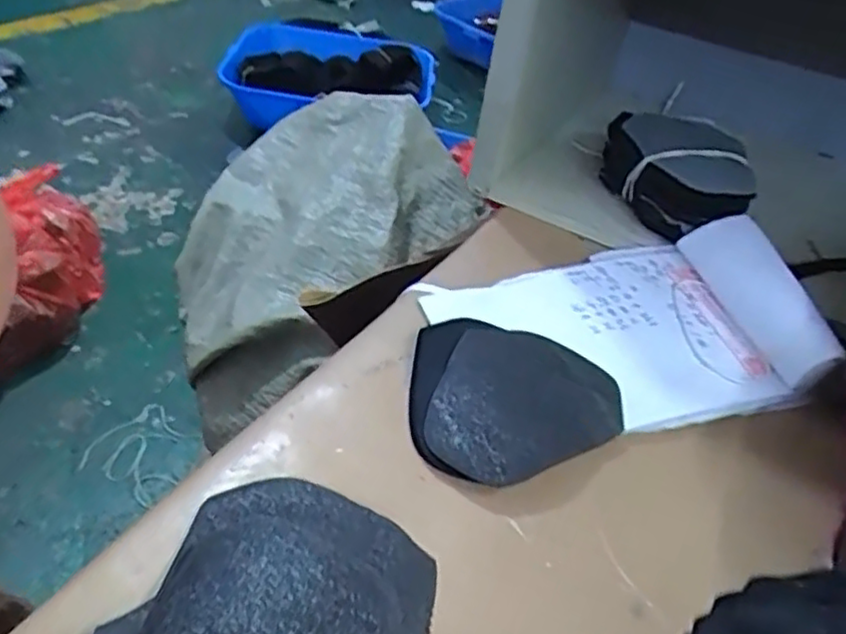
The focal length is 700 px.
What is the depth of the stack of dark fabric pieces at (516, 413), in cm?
38.5
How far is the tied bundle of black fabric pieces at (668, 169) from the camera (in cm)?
53.6
